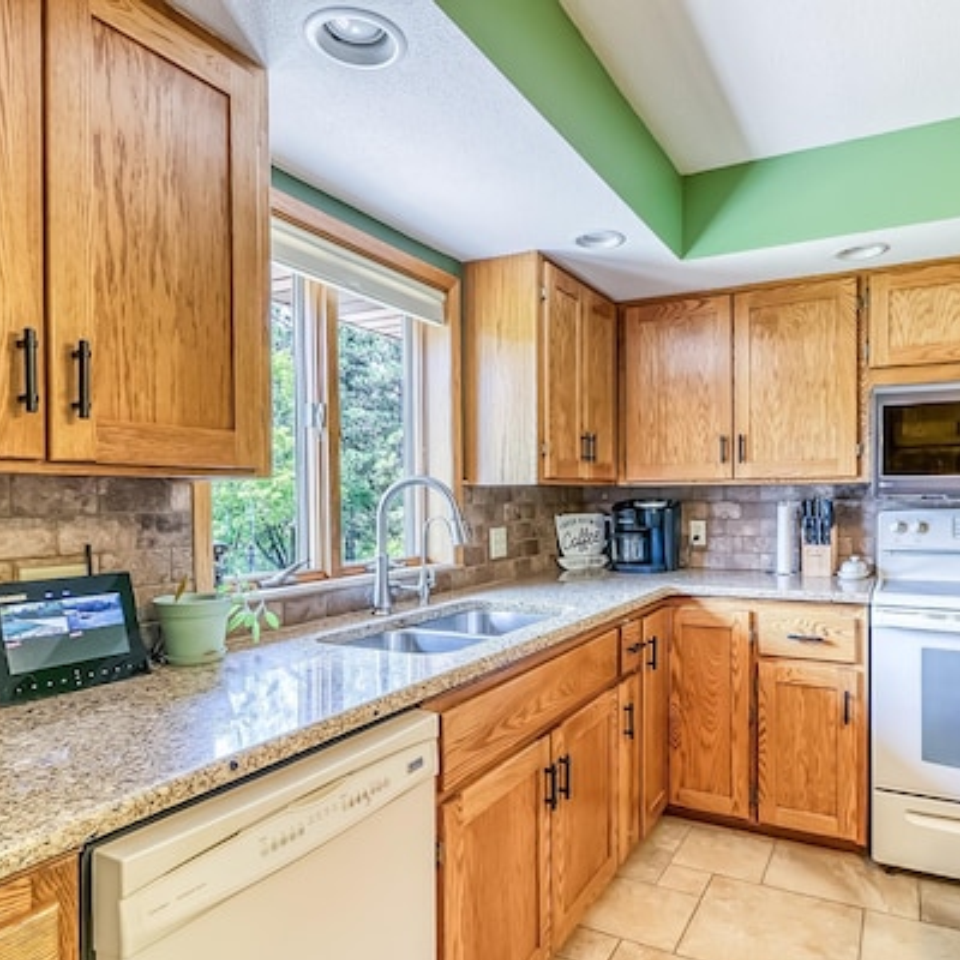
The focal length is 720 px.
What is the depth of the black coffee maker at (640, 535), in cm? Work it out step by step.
Endpoints: (645, 499), (645, 572)
True span ≈ 31.1 cm
Span in pixels = 572 - 499 = 73 px
Distance = focal length × true span / span in pixels = 720 × 31.1 / 73 = 306.7 cm
